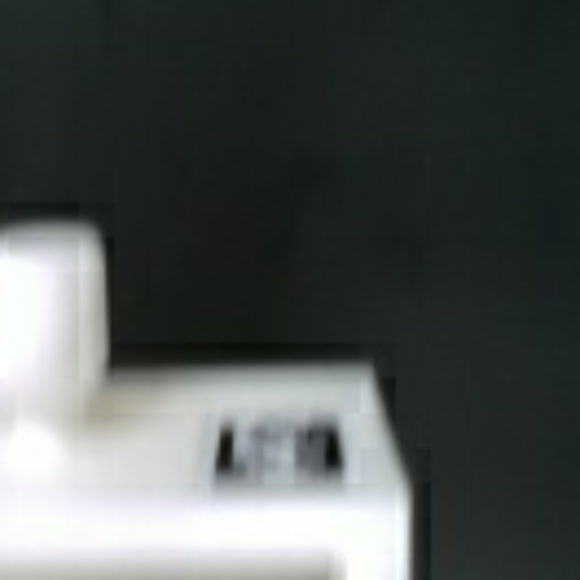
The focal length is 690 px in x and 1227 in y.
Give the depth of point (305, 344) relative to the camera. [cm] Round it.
18cm
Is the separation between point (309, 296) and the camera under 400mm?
yes
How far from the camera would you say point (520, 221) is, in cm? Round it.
18cm
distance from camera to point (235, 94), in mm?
173mm
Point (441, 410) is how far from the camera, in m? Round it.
0.18m
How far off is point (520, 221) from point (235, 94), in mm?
74mm
